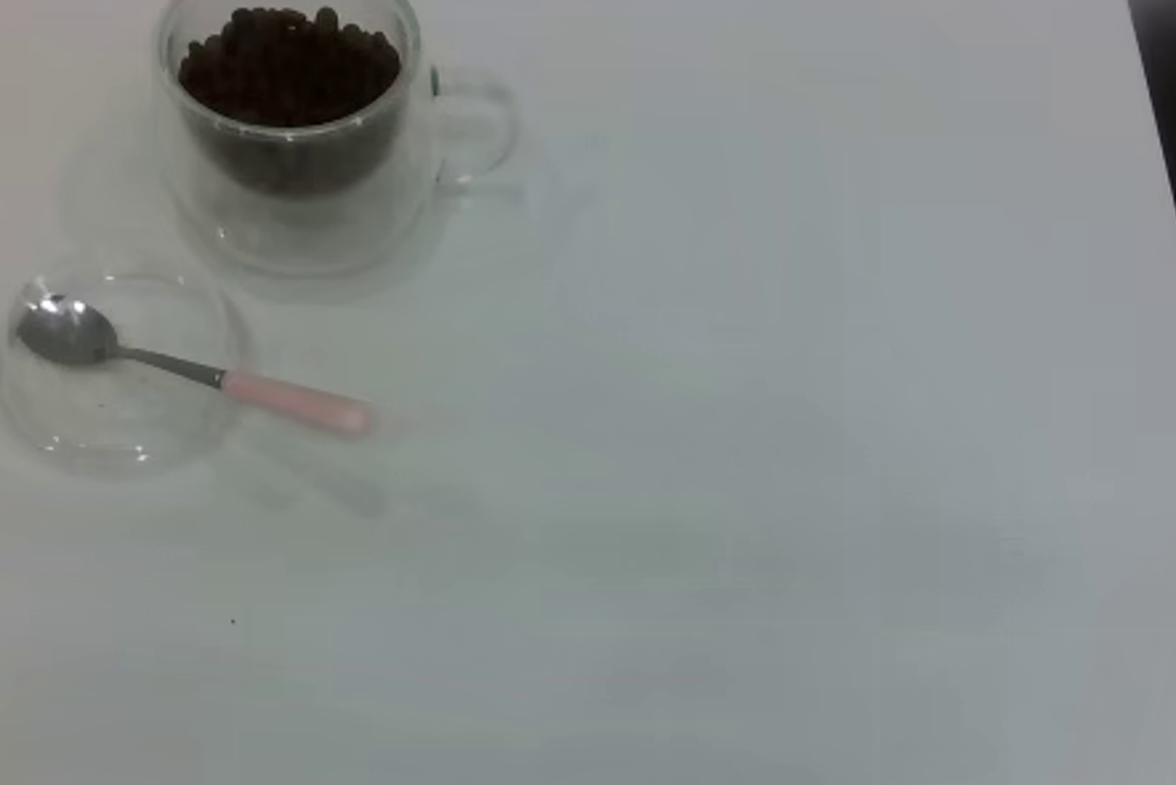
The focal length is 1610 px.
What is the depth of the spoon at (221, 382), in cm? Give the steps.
Physical size ≈ 12.7 cm
Edges: (21, 316), (367, 431)
Size in pixels = √((367 - 21)² + (431 - 316)²) = 365 px
Distance from the camera = focal length · physical size / size in pixels = 1610 · 12.7 / 365 = 56.0 cm
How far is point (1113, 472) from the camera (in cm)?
55.8
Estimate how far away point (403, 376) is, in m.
0.562
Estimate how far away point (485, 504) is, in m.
0.539
